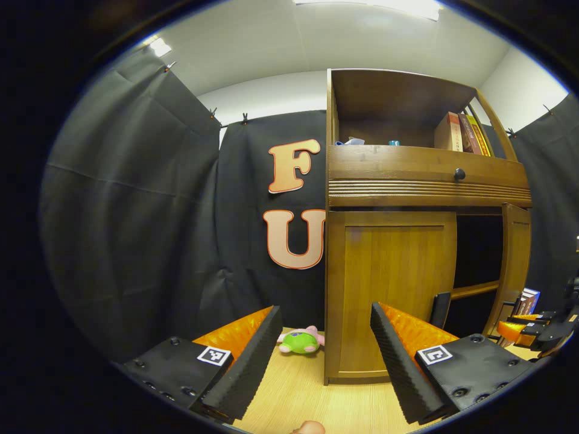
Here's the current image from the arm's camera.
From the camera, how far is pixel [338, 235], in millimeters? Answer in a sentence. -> From where the picture was taken, pixel [338, 235] is about 363 mm away.
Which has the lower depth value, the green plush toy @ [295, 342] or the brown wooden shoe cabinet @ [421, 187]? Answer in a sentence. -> Of the green plush toy @ [295, 342] and the brown wooden shoe cabinet @ [421, 187], the shallower in depth is the brown wooden shoe cabinet.
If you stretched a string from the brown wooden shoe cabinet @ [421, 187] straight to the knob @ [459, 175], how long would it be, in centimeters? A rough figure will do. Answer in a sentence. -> The distance from the brown wooden shoe cabinet @ [421, 187] to the knob @ [459, 175] is 10 cm.
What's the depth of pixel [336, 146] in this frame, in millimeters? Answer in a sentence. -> Pixel [336, 146] is at a depth of 385 mm.
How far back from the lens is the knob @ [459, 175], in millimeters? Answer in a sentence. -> From the lens, the knob @ [459, 175] is about 273 mm away.
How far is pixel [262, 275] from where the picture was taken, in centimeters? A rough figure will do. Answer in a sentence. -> Pixel [262, 275] appears at a camera distance of 99 cm.
